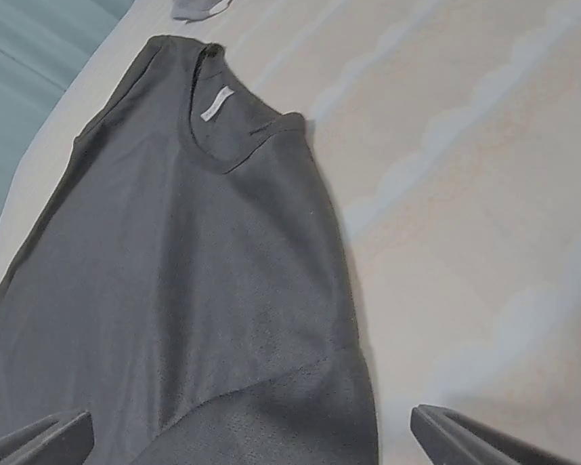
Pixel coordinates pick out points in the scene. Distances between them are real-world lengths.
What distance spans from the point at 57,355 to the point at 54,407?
5.2 centimetres

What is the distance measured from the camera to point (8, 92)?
1287 millimetres

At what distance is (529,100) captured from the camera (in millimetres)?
127

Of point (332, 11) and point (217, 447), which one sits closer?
point (217, 447)

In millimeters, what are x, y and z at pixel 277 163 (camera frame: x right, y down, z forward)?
(-6, -38, 193)

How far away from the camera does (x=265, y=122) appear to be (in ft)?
0.724

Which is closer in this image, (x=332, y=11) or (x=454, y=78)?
(x=454, y=78)

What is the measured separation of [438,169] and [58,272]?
1.282 ft

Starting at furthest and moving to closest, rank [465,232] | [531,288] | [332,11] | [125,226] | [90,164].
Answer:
[90,164] → [125,226] → [332,11] → [465,232] → [531,288]

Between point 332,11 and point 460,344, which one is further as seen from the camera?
point 332,11

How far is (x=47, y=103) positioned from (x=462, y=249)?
6.203 ft

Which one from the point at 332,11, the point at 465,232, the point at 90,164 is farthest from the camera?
the point at 90,164

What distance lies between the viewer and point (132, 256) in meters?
0.255

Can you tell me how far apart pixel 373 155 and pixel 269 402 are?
4.68 inches

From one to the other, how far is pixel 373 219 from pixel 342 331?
0.165 feet

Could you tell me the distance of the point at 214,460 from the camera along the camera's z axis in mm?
132

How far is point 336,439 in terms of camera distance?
11.4cm

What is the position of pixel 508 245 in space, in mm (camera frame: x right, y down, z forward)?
(76, 4, 113)

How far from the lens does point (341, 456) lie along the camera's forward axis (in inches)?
4.37

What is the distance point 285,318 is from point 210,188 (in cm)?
11.6

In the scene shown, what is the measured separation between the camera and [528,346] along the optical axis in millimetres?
98

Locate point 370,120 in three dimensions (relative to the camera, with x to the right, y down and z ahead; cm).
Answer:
(4.2, -5.7, 17.5)

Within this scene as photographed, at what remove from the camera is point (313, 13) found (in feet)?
0.820
